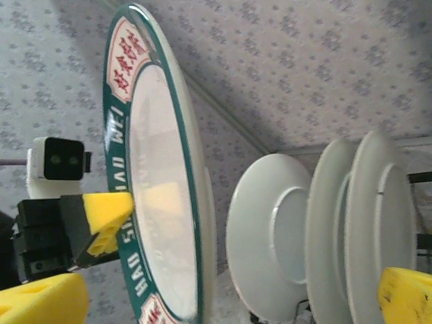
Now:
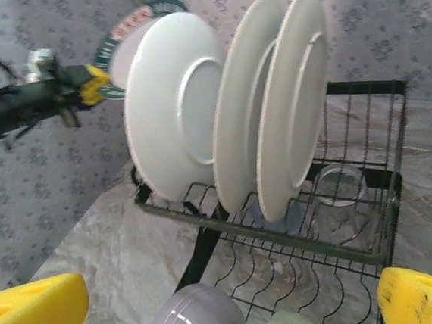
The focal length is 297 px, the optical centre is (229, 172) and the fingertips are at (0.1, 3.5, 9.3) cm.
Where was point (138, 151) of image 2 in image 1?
[240, 283]
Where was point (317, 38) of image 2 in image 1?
[390, 168]
